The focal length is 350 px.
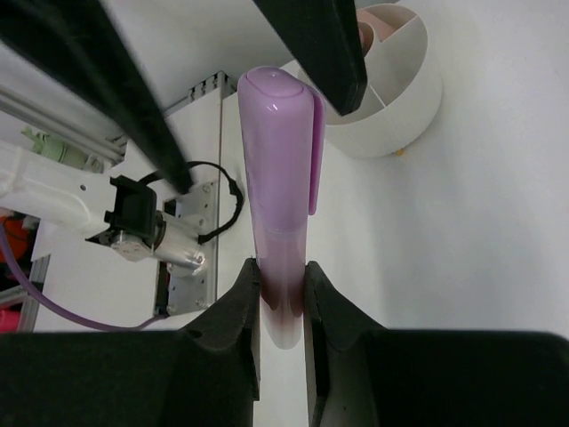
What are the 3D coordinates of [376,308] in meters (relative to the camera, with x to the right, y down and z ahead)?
(0.089, 0.094, 0.362)

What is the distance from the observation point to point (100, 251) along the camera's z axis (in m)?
0.679

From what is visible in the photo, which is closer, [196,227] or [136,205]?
[136,205]

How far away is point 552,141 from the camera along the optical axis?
0.323 metres

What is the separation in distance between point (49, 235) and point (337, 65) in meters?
0.947

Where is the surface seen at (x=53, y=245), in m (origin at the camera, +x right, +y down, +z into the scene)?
(-0.545, 0.063, 0.795)

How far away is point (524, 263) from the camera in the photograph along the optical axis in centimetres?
30.4

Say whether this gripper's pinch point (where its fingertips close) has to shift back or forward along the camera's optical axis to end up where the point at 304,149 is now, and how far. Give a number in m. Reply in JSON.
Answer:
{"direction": "back", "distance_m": 0.064}

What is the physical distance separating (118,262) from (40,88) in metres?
0.407

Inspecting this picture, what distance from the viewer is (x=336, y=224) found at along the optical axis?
420 mm

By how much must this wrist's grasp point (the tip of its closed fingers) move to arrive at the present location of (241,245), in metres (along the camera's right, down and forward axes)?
(-0.067, 0.018, 0.344)

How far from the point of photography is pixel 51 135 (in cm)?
69.8

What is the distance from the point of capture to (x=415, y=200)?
377 mm

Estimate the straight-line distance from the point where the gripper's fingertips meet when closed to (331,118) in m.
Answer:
0.253

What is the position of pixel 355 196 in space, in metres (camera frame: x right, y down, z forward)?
(0.077, -0.026, 0.419)

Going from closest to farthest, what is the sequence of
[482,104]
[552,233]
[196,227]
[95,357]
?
[95,357], [552,233], [482,104], [196,227]

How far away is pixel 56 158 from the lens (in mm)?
699

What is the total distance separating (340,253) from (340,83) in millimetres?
331

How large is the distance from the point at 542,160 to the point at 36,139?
0.855m

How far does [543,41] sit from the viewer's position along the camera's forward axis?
0.357 meters

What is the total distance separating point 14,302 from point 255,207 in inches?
36.41

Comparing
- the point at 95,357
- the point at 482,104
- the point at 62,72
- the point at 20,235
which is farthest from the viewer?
the point at 20,235

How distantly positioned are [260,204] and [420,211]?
310 mm

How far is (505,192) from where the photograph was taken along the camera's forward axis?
1.086ft

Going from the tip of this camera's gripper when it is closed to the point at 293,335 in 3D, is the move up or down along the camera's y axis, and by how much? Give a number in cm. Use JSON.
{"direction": "down", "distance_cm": 2.6}

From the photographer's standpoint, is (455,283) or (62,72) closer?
(62,72)

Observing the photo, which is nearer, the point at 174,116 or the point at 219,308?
the point at 219,308
